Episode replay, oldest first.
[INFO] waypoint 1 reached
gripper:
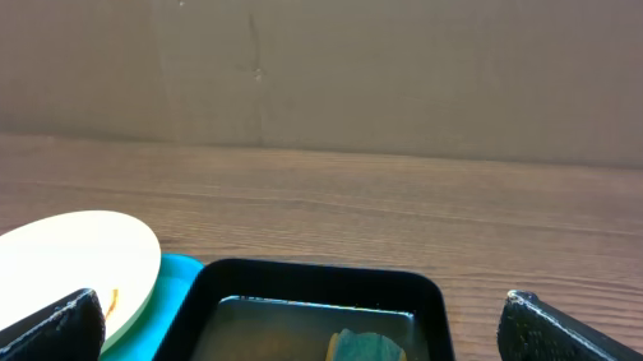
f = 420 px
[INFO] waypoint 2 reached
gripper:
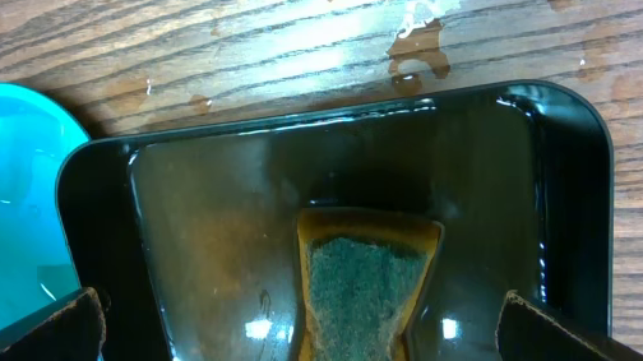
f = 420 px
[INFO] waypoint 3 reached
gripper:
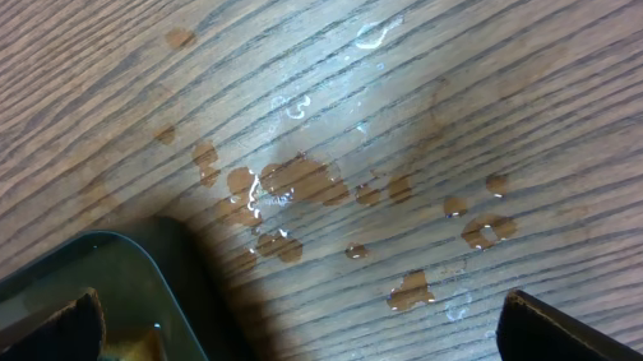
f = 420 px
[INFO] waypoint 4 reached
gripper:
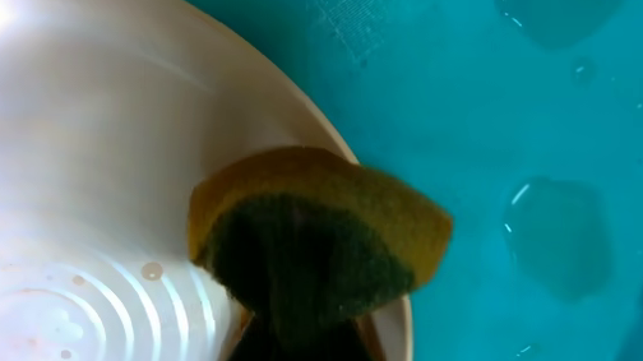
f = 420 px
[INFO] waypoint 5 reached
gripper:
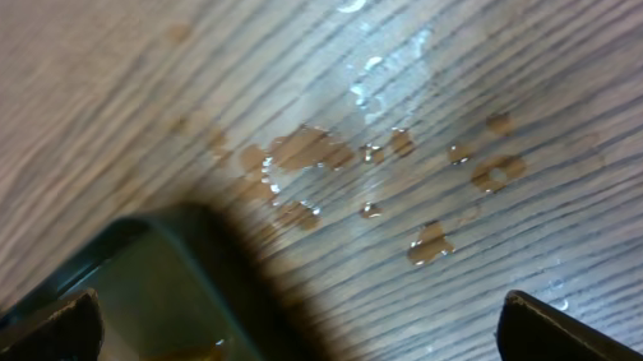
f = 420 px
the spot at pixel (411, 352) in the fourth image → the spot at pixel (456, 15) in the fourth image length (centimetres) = 9.8
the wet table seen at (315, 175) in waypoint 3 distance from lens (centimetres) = 18.4
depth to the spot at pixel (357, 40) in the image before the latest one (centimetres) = 10.2
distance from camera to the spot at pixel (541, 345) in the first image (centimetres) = 8.3
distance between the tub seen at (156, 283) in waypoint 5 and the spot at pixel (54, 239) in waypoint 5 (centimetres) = 7.6
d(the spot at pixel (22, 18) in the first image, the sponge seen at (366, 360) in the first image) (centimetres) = 70.9
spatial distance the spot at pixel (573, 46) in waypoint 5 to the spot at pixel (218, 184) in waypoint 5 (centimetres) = 16.4
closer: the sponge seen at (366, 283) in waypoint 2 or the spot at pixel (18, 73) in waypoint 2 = sponge seen at (366, 283) in waypoint 2
